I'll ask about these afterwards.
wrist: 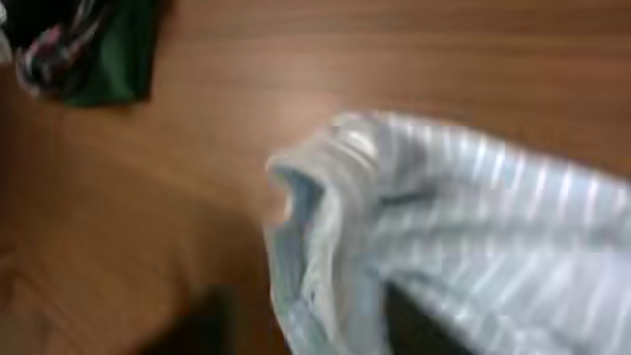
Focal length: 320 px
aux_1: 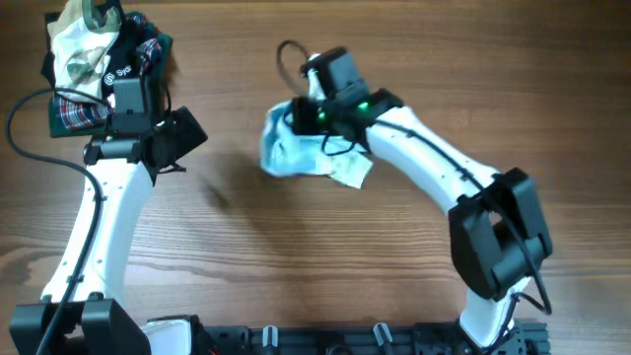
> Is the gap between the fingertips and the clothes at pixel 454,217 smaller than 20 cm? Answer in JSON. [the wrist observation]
{"value": true}
